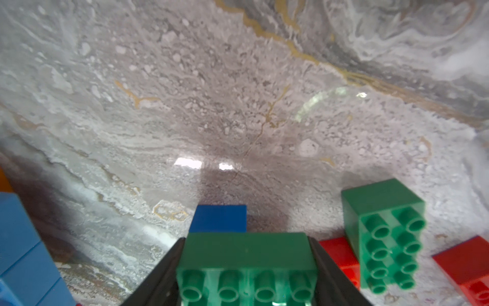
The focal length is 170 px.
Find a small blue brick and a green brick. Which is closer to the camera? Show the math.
Small blue brick: pixel (218, 218), depth ~ 10.2 cm
Green brick: pixel (246, 254), depth ~ 8.0 cm
Compare the depths: 8.0 < 10.2
Answer: green brick
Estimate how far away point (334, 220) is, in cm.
11.5
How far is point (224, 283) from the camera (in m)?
0.073
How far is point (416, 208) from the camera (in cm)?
8.5
